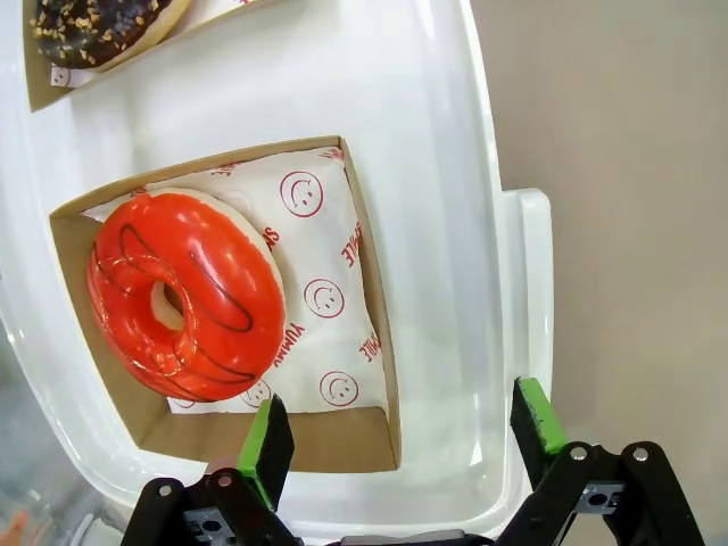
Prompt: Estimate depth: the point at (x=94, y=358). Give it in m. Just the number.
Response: 0.163

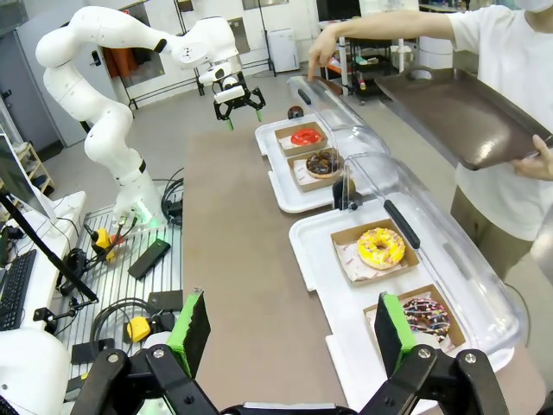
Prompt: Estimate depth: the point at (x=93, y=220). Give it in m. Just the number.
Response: 1.107

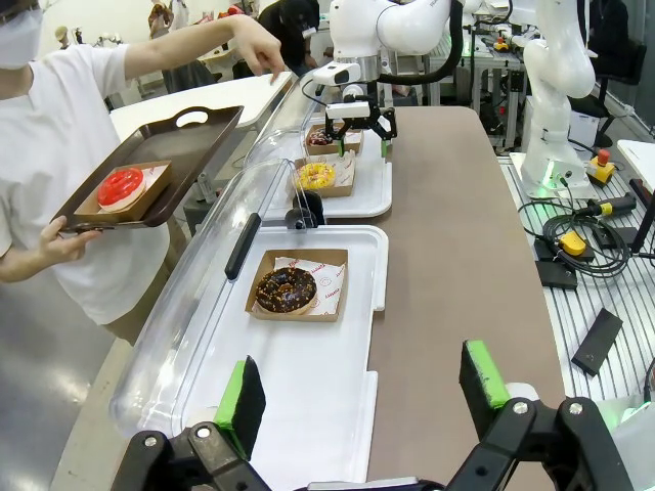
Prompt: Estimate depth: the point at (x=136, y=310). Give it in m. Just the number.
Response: 0.811

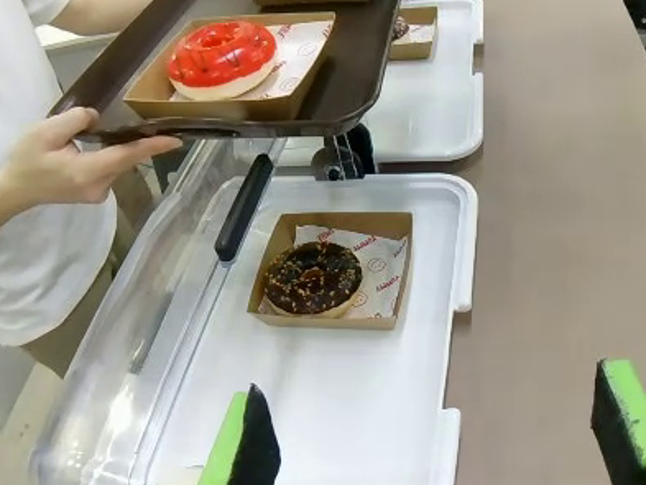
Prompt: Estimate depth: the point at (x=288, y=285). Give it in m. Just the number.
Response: 0.559

